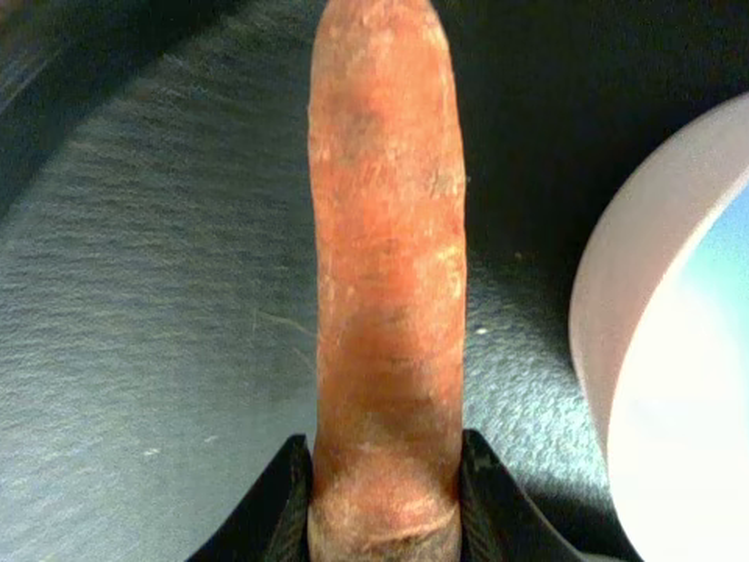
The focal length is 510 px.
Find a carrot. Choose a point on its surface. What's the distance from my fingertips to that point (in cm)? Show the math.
Where the fingertips would meet: at (385, 461), depth: about 9.5 cm
Carrot: at (389, 234), depth: about 7.7 cm
Ahead = object depth - fingertip depth = 7.7 - 9.5 = -1.8 cm
Right of the fingertips: about 0.1 cm
Down from the fingertips: about -4.1 cm
Distance = sqrt(ahead^2 + right^2 + down^2) = sqrt((-1.8)^2 + 0.1^2 + (-4.1)^2) = 4.5 cm
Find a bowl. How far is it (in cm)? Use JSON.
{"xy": [670, 234], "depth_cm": 8.1}
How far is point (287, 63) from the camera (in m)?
0.105
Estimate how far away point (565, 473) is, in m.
0.150
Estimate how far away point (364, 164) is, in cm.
7.6
